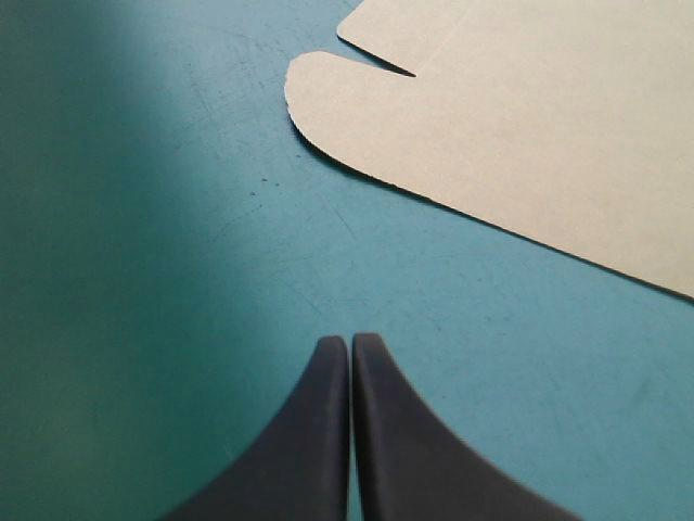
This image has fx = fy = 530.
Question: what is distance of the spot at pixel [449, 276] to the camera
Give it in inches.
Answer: 11.2 in.

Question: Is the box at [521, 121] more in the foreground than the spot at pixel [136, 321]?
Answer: No.

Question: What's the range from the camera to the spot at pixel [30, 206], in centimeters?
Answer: 33.8 cm.

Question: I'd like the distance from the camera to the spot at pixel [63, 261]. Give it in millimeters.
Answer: 310 mm.

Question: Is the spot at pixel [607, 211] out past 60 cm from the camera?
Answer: No.

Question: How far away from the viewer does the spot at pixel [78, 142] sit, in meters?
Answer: 0.371 m.

